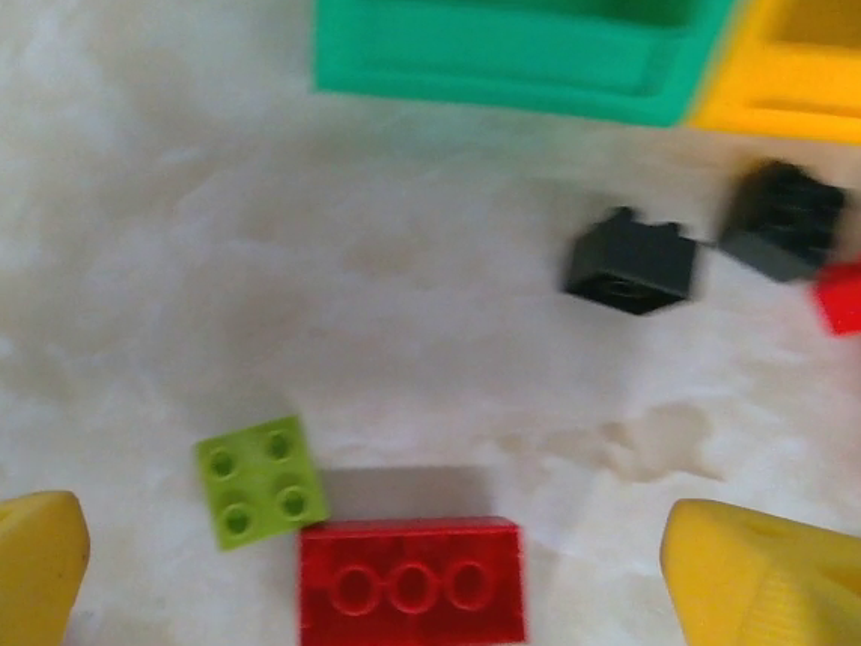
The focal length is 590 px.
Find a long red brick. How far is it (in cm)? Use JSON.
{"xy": [408, 585], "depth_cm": 16.6}
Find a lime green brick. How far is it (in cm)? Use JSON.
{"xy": [261, 481], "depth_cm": 16.8}
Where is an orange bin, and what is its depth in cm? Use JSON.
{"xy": [801, 50], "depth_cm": 17.6}
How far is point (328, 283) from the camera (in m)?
0.200
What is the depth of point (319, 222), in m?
0.204
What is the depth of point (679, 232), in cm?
18.3
